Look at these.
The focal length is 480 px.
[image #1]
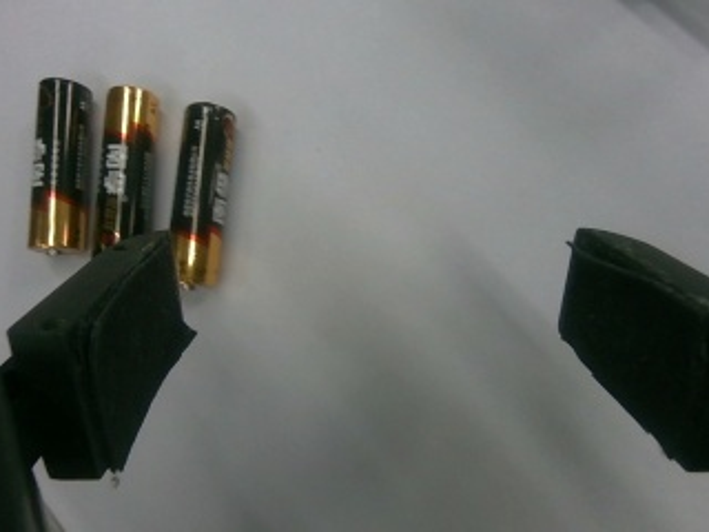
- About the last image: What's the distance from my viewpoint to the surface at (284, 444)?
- 13.0 cm from the camera.
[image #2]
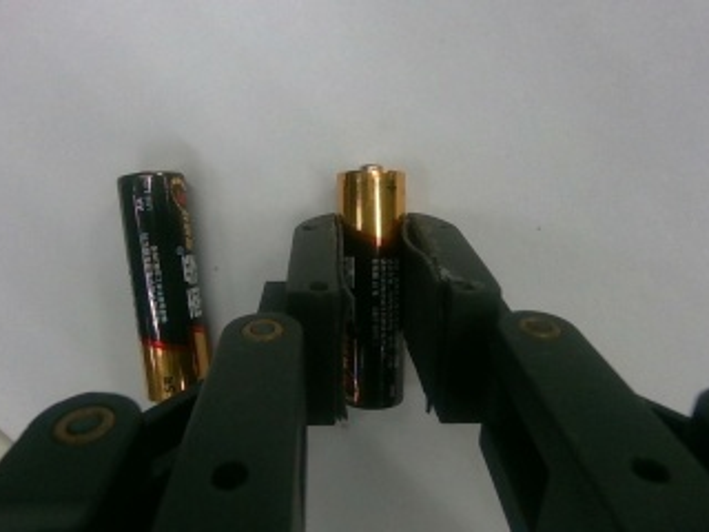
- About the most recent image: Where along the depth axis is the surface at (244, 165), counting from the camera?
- 11.1 cm or so.
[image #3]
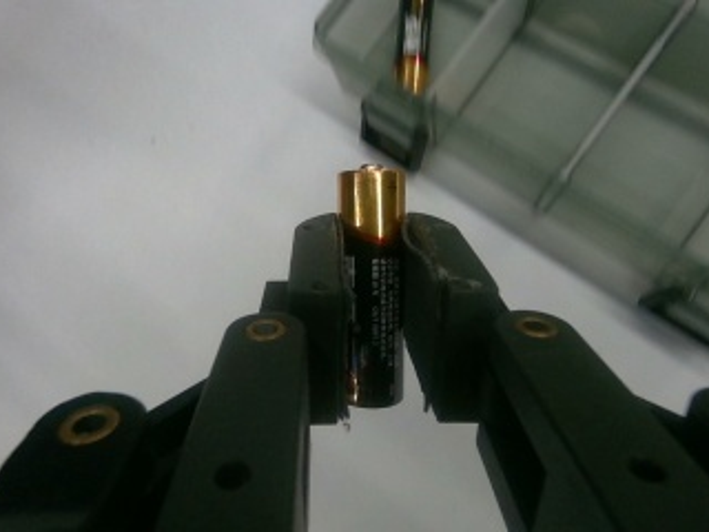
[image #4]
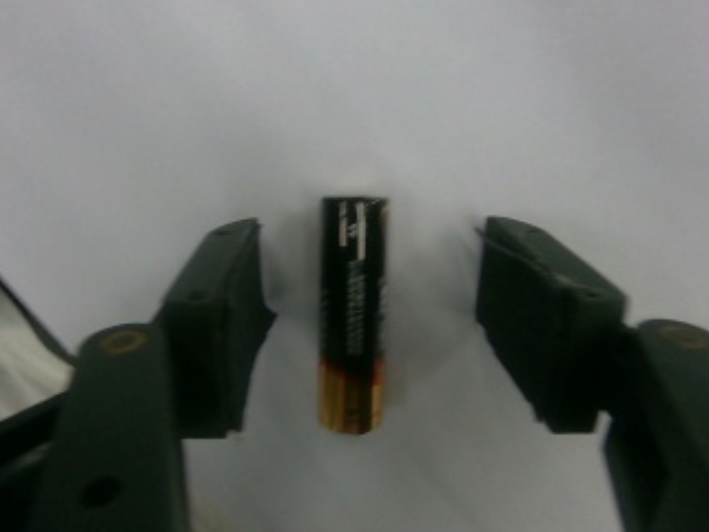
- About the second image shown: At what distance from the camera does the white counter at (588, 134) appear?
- Roughly 10.8 cm.
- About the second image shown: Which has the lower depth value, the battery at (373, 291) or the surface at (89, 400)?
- The surface at (89, 400) is in front.
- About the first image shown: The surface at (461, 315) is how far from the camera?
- 12.9 cm or so.
